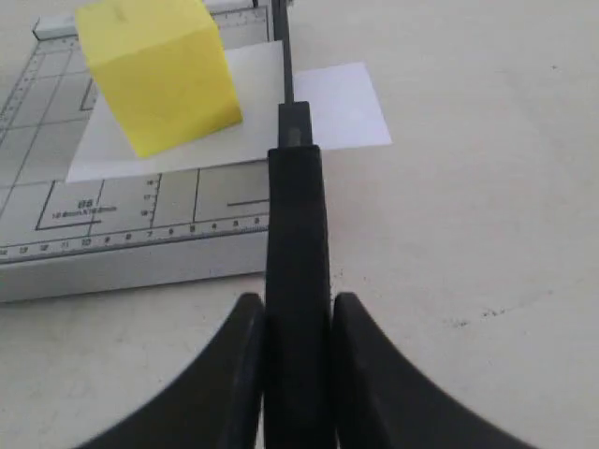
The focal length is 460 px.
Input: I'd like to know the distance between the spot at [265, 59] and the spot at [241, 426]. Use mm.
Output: 252
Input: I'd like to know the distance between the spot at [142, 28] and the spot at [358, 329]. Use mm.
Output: 180
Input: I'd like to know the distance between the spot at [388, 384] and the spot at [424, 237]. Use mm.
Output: 165
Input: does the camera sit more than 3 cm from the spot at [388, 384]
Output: yep
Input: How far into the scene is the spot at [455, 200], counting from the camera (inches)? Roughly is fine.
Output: 10
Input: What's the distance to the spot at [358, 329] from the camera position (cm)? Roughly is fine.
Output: 9
